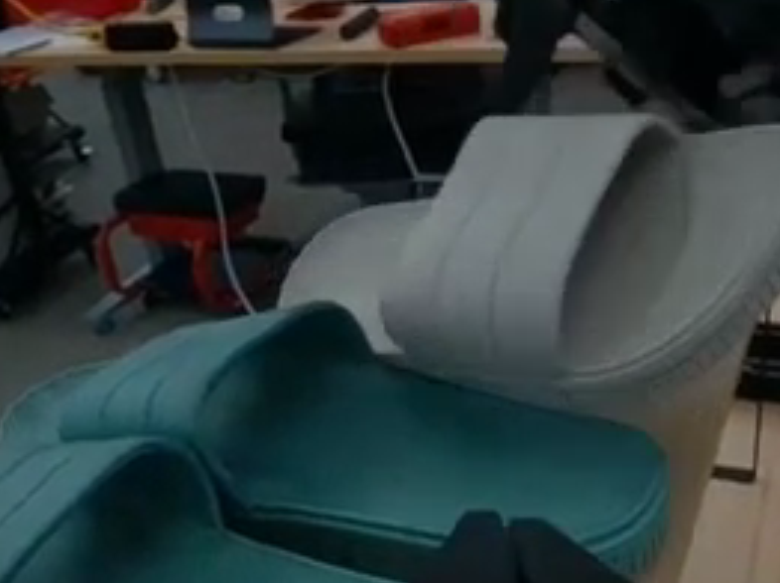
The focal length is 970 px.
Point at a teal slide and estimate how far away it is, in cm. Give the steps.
Location: (352, 450)
Edge pixels: (131, 353), (645, 567)
Size in pixels = √((645 − 131)² + (567 − 353)²) = 557 px
Physical size ≈ 19.9 cm
Distance from the camera = focal length × physical size / size in pixels = 970 × 19.9 / 557 = 34.7 cm
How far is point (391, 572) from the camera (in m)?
0.303
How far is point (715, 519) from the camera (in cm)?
54.7
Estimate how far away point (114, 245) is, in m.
3.026
